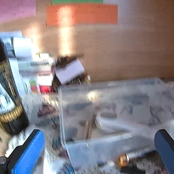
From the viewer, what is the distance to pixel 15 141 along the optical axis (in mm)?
259

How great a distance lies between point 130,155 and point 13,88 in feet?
0.820

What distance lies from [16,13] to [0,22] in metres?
0.058

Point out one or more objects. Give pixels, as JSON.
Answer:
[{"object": "clear plastic box", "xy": [122, 104]}]

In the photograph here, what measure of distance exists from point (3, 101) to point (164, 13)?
528 millimetres

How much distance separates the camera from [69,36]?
0.388 metres

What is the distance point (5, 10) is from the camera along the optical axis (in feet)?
1.017

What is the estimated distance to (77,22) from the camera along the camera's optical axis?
371mm

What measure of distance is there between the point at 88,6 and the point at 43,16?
5.13 inches

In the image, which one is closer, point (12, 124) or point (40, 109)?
point (12, 124)

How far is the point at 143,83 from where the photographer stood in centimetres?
33.7

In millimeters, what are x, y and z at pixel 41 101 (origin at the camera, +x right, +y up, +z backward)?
(-113, -34, -335)

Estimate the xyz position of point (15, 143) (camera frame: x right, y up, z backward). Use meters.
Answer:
(-0.155, -0.117, -0.256)

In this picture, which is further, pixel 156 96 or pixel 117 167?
pixel 156 96

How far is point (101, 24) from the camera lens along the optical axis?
38.3 cm

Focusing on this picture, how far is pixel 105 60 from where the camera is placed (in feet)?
1.440

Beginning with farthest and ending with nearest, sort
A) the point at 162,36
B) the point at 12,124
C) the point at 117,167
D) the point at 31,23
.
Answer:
the point at 162,36 > the point at 31,23 > the point at 12,124 > the point at 117,167

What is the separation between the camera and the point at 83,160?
20.1cm
